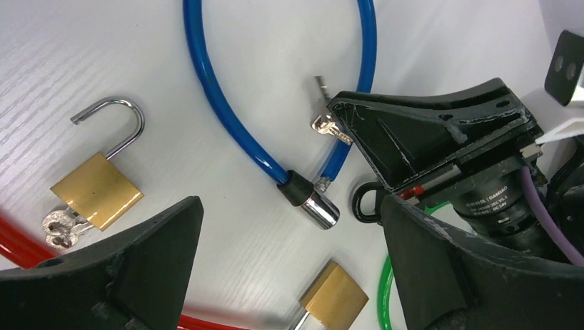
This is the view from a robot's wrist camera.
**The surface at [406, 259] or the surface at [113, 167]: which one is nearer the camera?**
surface at [406, 259]

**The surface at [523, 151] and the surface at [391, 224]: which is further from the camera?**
surface at [523, 151]

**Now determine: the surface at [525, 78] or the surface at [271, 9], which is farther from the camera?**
surface at [525, 78]

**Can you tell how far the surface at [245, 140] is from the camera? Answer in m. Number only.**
0.226

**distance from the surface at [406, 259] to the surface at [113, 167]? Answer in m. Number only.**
0.165

